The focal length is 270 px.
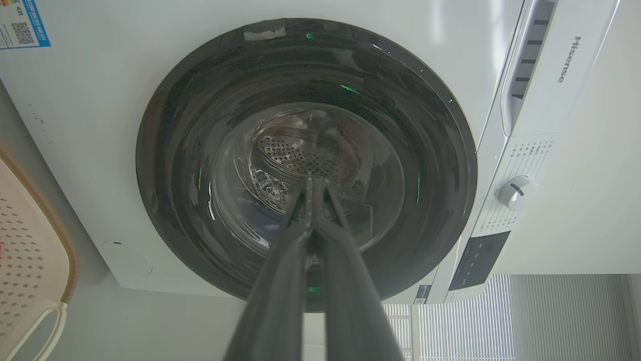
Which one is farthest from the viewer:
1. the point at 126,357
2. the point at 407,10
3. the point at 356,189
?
the point at 126,357

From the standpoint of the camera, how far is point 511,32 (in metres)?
0.290

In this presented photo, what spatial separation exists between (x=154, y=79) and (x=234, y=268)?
0.322 meters

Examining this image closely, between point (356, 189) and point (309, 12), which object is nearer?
point (309, 12)

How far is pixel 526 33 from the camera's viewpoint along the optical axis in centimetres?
29.4

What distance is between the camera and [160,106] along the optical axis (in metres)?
0.334

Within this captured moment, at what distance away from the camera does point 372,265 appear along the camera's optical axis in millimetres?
466

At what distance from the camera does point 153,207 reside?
16.04 inches

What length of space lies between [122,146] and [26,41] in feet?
0.611

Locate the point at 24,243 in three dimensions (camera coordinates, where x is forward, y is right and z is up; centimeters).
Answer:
(36.5, -42.4, -9.2)

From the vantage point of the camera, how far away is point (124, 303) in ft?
2.085

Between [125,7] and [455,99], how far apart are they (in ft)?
1.357

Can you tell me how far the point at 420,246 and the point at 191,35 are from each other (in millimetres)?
434

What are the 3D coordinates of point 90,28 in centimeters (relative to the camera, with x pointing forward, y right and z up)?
(32.4, -29.6, 19.5)

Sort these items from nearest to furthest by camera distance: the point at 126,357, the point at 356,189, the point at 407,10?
the point at 407,10 < the point at 356,189 < the point at 126,357

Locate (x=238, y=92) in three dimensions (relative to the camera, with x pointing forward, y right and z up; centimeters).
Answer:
(32.1, -9.9, 10.6)

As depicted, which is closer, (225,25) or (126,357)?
(225,25)

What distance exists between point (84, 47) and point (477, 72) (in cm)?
50.5

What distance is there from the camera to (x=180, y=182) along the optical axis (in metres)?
0.394

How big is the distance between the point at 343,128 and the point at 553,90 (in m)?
0.287

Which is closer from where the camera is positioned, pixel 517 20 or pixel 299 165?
pixel 517 20

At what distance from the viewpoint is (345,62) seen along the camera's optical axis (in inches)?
11.64

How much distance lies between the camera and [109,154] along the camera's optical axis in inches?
16.67
